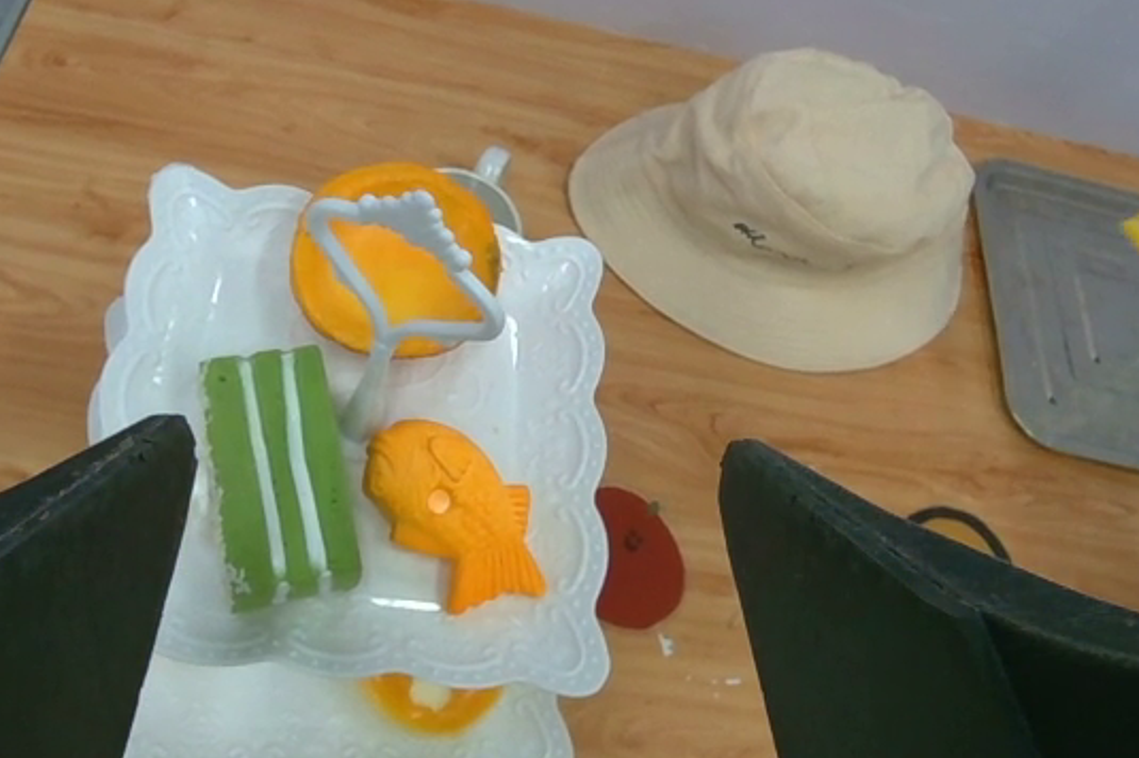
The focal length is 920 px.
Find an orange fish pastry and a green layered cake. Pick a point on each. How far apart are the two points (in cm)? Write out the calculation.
Orange fish pastry: at (458, 514), depth ≈ 25.2 cm
Green layered cake: at (271, 412), depth ≈ 24.2 cm
Gap in the image plane ≈ 5.7 cm
Depth gap = 25.2 - 24.2 = 1.0 cm
Straight-line distance = √(gap in the image plane² + depth gap²) = √(5.7² + 1.0²) = 5.8 cm
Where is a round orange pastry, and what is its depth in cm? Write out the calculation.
Position in the image: (433, 710)
Edge pixels: (373, 697), (485, 714)
Size in pixels = √((485 - 373)² + (714 - 697)²) = 113 px
Physical size ≈ 4.3 cm
Depth = focal length × physical size / size in pixels = 920 × 4.3 / 113 = 35.0 cm
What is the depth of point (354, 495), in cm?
26.0
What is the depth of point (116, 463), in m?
0.12
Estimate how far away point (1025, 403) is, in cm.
63.9
